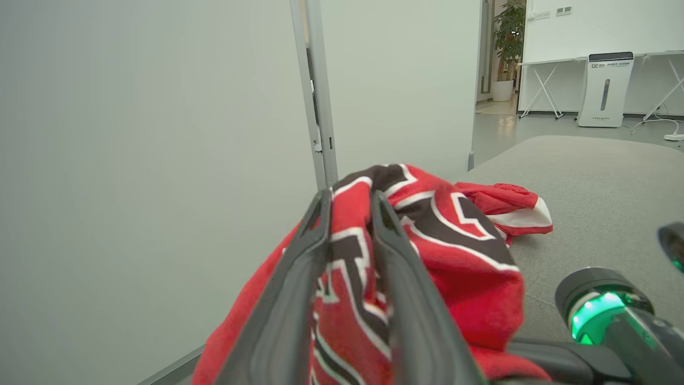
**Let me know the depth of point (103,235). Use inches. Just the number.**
17.7

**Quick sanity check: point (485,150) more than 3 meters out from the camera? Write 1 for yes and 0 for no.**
0

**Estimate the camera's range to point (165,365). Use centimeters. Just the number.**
56.6

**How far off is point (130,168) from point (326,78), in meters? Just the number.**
0.483

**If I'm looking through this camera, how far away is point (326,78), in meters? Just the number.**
0.693

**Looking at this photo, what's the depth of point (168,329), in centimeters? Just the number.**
55.4

